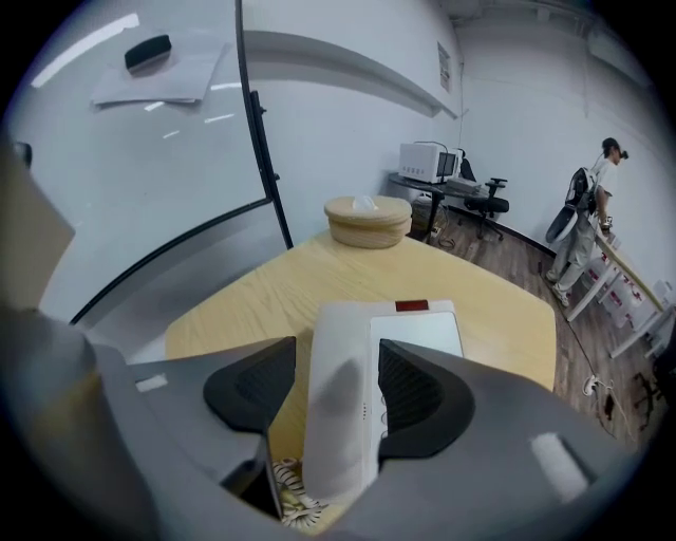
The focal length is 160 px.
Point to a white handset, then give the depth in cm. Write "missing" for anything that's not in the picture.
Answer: (340,354), 13.6 cm
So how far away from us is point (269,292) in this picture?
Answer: 30.9 cm
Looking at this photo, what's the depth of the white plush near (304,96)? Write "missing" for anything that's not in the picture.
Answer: missing
